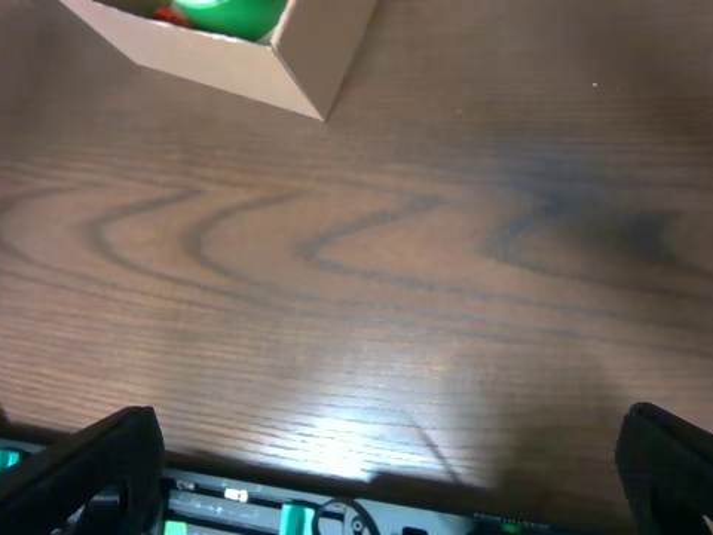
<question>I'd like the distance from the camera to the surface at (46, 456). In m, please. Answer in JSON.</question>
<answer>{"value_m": 0.073}</answer>
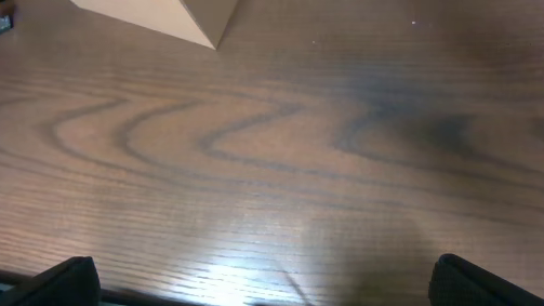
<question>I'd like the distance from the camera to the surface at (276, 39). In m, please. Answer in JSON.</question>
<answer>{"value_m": 0.366}</answer>
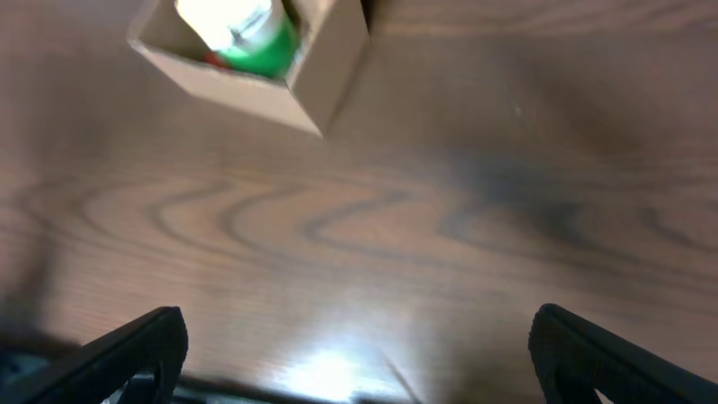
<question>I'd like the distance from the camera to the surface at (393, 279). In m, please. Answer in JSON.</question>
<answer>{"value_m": 0.342}</answer>
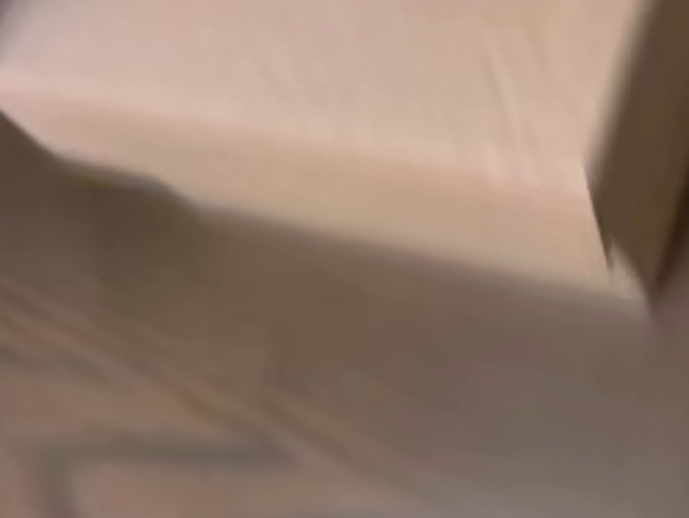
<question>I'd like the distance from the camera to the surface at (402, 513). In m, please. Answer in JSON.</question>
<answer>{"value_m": 0.299}</answer>
